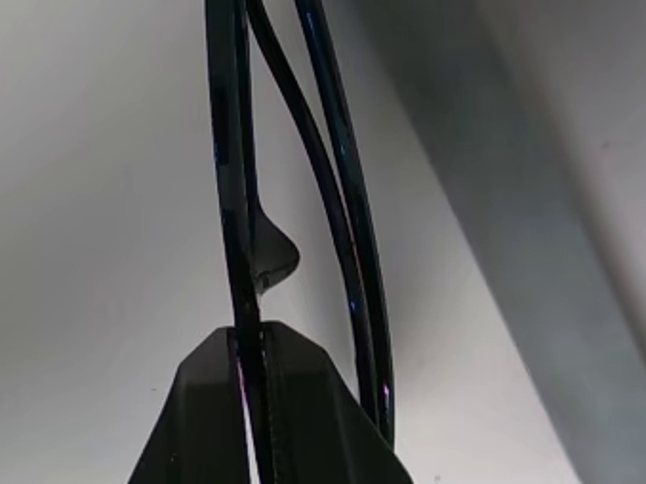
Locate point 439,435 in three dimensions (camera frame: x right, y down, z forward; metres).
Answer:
(0.029, 0.049, 0.191)

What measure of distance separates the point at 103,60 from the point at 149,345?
0.076 meters

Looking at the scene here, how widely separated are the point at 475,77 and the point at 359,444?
95mm

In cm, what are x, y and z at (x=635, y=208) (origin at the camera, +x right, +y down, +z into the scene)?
(7.0, -0.7, 18.5)

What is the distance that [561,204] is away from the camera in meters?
0.163

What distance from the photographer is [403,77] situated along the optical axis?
189 mm

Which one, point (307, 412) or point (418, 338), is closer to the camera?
point (307, 412)

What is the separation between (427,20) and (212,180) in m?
0.063

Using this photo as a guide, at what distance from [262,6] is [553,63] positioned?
0.225ft

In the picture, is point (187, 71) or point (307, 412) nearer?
point (307, 412)

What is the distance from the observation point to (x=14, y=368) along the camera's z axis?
0.199m

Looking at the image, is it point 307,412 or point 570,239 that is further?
point 570,239

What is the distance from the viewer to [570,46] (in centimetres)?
18.5

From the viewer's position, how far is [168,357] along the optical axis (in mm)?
195

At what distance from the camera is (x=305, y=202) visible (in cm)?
19.1

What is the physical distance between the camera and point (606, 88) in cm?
18.4

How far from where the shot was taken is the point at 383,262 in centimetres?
19.0

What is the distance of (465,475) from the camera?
0.191m

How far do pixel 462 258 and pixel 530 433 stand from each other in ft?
0.152

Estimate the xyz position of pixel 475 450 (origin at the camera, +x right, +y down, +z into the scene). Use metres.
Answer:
(0.038, 0.052, 0.190)

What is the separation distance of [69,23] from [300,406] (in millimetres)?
135
